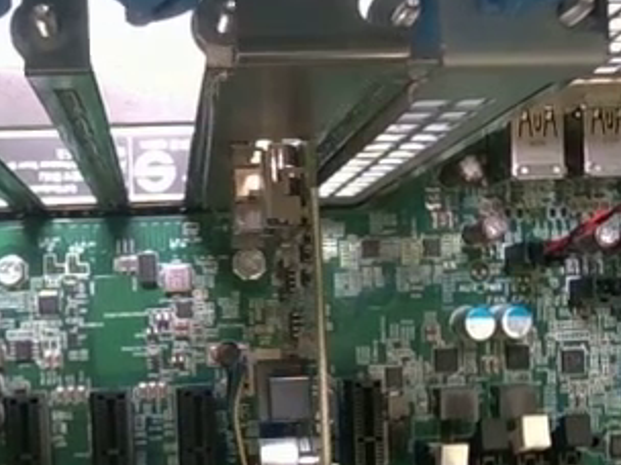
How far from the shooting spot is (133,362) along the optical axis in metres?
0.193

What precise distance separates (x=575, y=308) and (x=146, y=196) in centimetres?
11.3

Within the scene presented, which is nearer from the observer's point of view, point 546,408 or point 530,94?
point 530,94

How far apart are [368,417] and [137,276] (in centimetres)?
6.7

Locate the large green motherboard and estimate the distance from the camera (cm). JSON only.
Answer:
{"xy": [80, 313], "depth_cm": 19.2}

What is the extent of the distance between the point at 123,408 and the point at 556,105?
125 millimetres

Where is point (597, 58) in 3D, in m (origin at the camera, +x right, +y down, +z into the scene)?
(0.033, -0.020, 0.102)

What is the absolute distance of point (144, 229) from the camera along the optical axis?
197mm

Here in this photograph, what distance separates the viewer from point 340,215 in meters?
0.207

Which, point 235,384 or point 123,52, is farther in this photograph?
point 235,384

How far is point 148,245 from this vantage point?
197 millimetres

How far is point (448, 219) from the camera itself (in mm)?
212

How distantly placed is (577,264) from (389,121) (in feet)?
0.364

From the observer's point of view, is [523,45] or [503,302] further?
[503,302]

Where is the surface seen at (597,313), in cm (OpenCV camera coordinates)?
(7.4, 2.1, 21.6)

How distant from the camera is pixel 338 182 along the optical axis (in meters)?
0.174

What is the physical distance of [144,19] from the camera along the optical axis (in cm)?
8.8

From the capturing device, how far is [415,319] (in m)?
0.207
